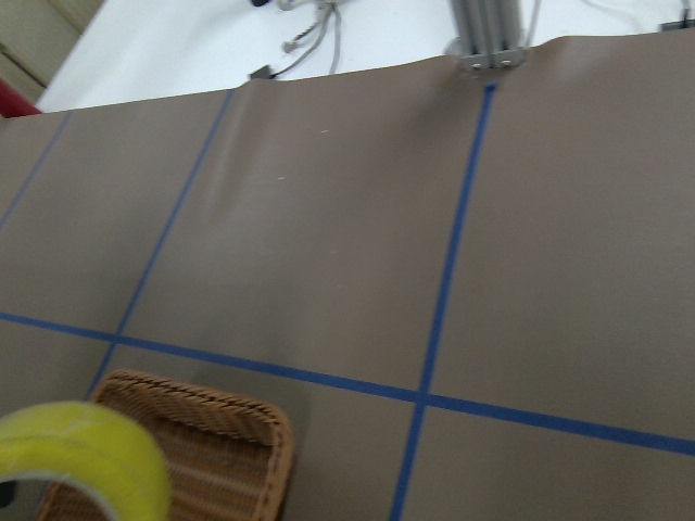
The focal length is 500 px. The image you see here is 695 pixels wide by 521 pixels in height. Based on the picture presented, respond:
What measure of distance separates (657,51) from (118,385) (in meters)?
0.634

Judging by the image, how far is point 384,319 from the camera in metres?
0.488

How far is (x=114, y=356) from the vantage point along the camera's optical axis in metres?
0.614

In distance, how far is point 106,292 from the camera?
673 mm

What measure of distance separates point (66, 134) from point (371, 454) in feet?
2.720

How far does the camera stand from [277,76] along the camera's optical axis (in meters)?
0.911

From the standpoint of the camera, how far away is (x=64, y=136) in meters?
0.921

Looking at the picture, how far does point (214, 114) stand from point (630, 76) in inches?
21.66

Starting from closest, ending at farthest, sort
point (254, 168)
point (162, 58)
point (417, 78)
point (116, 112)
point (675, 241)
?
point (675, 241) < point (417, 78) < point (254, 168) < point (116, 112) < point (162, 58)

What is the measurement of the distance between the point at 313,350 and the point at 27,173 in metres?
0.732

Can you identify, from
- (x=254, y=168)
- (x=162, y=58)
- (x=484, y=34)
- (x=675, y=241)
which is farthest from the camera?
(x=162, y=58)

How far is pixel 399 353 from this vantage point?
0.466 meters

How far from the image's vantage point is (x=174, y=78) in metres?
1.063

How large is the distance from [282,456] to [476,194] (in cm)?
30.7

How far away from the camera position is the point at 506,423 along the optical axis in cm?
40.3

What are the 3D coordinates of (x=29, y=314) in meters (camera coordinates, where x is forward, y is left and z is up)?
(0.721, 0.459, -0.080)

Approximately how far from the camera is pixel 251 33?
1020 millimetres

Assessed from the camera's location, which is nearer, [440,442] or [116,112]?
[440,442]

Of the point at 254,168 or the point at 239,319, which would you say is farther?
the point at 254,168

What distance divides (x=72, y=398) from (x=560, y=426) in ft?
1.803

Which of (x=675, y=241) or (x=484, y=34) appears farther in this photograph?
(x=484, y=34)

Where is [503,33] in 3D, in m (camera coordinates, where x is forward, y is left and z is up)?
(0.524, -0.163, 0.237)

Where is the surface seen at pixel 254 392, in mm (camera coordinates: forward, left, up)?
(510, 95, -136)
